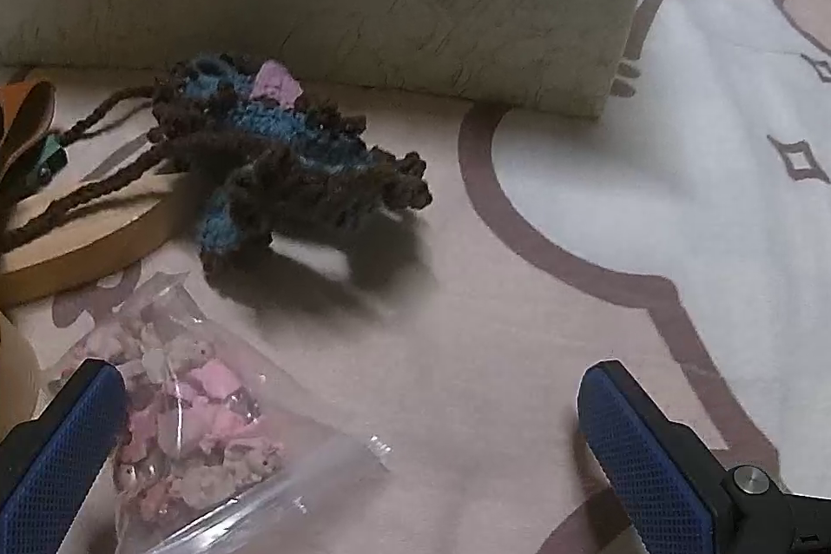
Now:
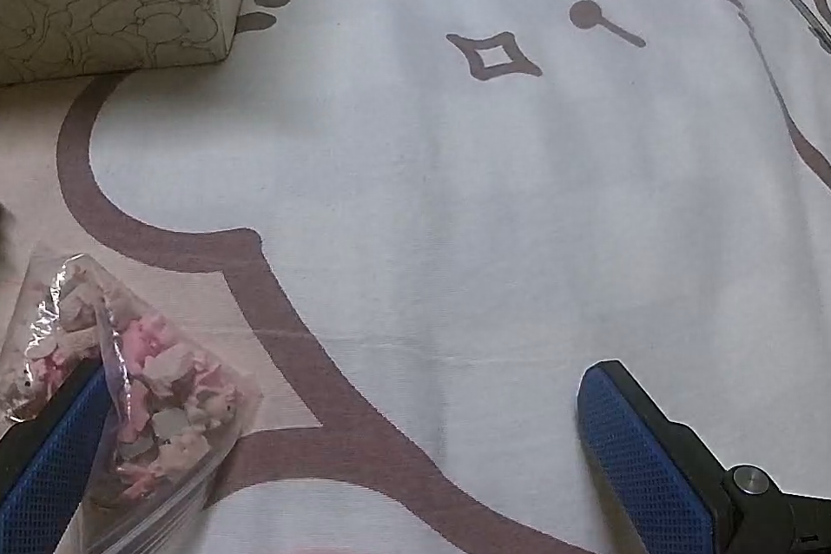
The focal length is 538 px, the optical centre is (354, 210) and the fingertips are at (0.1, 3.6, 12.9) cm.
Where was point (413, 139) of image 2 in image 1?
[771, 222]
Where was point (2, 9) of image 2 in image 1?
[404, 11]
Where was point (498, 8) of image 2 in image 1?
[792, 115]
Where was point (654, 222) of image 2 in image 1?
out of view
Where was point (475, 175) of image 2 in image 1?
[806, 259]
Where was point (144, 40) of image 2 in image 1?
[538, 82]
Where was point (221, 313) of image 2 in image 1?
[649, 345]
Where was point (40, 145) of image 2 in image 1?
[437, 157]
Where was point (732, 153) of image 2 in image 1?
out of view
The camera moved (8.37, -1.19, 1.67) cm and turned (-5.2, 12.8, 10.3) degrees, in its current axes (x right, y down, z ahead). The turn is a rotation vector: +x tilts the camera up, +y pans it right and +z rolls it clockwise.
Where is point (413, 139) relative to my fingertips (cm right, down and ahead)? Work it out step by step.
In image 1: (771, 222)
Lens distortion: too large to triangulate
Depth by eye: about 15.1 cm
Right of the camera = (x - centre x) * depth / focal length = (413 - 354) * 15.1 / 538 = 1.7 cm
Down from the camera = (y - centre y) * depth / focal length = (139 - 210) * 15.1 / 538 = -2.0 cm
From the fingertips = (right, down, depth) - fingertips = (1.7, -2.0, 15.1) - (0.1, 3.6, 12.9) = (1.6, -5.6, 2.2) cm
Would the fingertips close on that exact spot? no
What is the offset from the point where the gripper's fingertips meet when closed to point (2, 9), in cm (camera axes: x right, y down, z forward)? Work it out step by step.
In image 1: (404, 11)
Lens distortion: too large to triangulate
Depth by eye: about 14.2 cm
Right of the camera: about -11.8 cm
Down from the camera: about -6.7 cm
From the fingertips = (right, down, depth) - fingertips = (-11.8, -6.7, 14.2) - (0.1, 3.6, 12.9) = (-11.9, -10.3, 1.3) cm
Would the fingertips close on that exact spot? no
